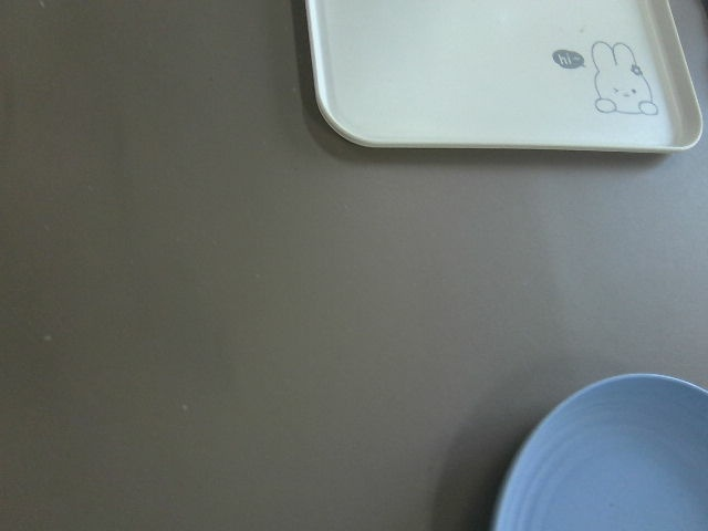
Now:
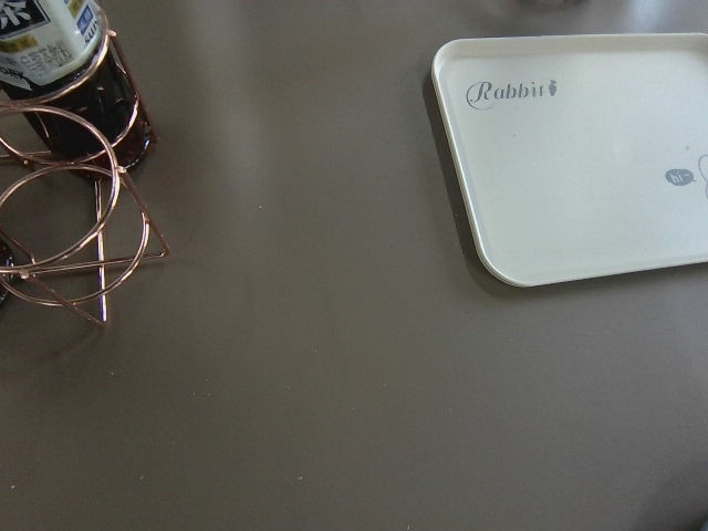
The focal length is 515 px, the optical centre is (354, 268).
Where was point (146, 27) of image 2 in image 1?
out of view
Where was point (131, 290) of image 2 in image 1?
out of view
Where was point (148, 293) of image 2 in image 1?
out of view
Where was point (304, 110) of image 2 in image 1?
out of view
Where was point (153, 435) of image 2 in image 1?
out of view
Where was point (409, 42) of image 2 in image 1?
out of view
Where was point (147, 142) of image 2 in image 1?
out of view
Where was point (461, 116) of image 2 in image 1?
out of view
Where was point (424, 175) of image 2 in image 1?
out of view
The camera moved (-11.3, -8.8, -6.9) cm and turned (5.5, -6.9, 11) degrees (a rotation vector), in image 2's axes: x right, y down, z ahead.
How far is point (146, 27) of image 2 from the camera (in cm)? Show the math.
In image 1: out of view, so can't triangulate
Depth ≈ 41.4 cm
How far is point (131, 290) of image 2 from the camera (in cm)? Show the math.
In image 1: out of view, so can't triangulate
Depth ≈ 34.5 cm
